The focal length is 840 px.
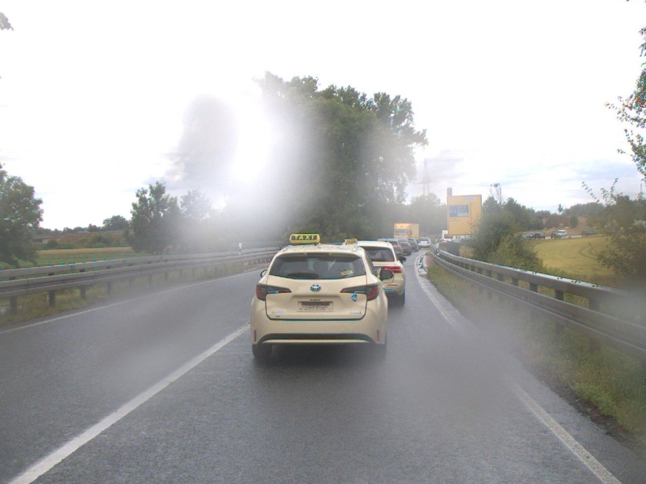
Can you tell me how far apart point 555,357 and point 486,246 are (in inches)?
1120

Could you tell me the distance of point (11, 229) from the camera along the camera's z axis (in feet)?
181

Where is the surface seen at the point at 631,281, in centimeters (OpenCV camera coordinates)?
(540, 66, 1438)

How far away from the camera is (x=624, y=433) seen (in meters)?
6.50

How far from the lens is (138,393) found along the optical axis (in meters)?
8.67

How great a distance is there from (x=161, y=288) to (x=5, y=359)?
1527 centimetres

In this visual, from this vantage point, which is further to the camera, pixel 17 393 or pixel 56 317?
pixel 56 317

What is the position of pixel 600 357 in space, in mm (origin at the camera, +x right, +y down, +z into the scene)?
(3175, 1257, 9417)

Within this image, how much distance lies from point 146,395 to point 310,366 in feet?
7.86

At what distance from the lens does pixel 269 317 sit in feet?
33.5

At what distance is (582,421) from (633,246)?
21.6 ft

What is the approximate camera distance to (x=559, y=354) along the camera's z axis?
10.3 metres

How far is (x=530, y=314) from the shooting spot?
1464 centimetres

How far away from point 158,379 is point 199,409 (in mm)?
2026

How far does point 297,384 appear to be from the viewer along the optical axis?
9.59 metres

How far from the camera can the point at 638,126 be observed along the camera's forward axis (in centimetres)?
1324

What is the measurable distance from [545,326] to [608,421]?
6.53m

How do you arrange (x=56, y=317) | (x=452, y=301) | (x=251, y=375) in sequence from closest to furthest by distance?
(x=251, y=375) → (x=56, y=317) → (x=452, y=301)

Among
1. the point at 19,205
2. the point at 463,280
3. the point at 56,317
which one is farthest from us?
the point at 19,205

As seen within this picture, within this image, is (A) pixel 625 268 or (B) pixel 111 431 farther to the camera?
(A) pixel 625 268

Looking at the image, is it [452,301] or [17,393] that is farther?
[452,301]

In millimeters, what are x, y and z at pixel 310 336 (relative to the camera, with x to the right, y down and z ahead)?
(-146, 1069, 10039)

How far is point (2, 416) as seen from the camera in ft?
24.8
